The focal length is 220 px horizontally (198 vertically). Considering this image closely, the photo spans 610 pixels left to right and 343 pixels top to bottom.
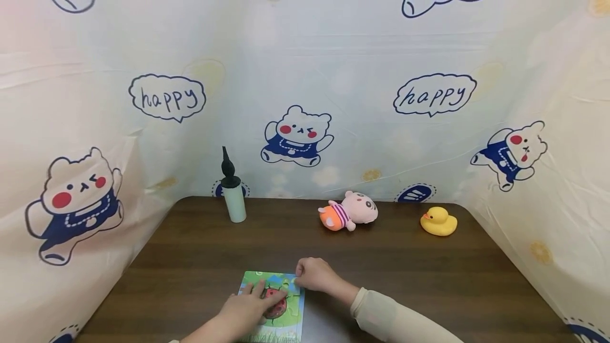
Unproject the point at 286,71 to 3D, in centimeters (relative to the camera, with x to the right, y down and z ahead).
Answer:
(-6.0, -24.8, 50.0)

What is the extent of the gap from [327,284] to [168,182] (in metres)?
0.584

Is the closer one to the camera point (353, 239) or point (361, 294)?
point (361, 294)

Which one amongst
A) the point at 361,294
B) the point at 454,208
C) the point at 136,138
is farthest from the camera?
the point at 454,208

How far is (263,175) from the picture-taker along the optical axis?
2.347 ft

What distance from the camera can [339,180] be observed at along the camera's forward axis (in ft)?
2.387

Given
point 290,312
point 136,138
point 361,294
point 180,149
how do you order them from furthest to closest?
point 180,149 → point 136,138 → point 290,312 → point 361,294

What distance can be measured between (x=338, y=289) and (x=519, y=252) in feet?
1.738

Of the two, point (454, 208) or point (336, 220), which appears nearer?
point (336, 220)

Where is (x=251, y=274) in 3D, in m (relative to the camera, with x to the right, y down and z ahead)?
(-0.152, 0.280, 0.547)

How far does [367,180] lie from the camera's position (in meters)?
0.730

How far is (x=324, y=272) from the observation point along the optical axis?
0.446 meters

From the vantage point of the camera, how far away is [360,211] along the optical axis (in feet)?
2.197

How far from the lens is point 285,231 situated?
68.3 centimetres

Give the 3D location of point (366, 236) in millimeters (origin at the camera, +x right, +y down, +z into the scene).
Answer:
(162, 221, 679)

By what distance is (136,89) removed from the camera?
0.496 meters

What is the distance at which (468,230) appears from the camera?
0.729 metres

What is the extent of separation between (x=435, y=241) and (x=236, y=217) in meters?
0.609

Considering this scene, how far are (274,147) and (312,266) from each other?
0.358 m

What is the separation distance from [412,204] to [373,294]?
0.534 metres

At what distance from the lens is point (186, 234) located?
0.664 meters

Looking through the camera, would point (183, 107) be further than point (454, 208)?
No

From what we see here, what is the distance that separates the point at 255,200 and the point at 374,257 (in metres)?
0.433
